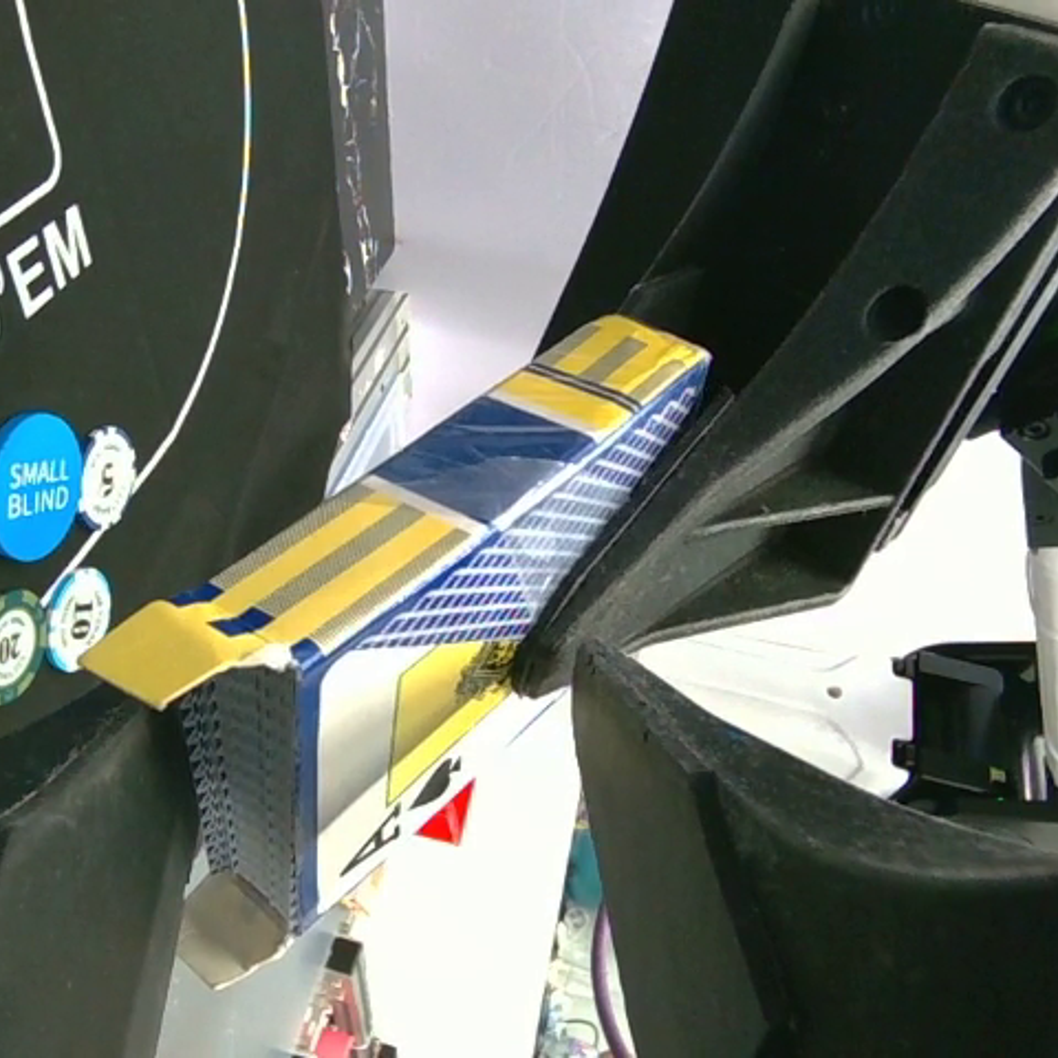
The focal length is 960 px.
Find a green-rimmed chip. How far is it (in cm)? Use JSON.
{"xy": [5, 649], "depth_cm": 32.3}
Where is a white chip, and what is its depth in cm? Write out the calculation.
Pixel: (109, 479)
Edges: (105, 526), (113, 427)
Span in the image = √((113 − 105)² + (526 − 427)²) = 99 px
Real span ≈ 3.8 cm
Depth = focal length × real span / span in the image = 960 × 3.8 / 99 = 36.8 cm
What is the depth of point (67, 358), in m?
0.332
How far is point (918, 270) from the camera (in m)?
0.143
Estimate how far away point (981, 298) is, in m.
0.152
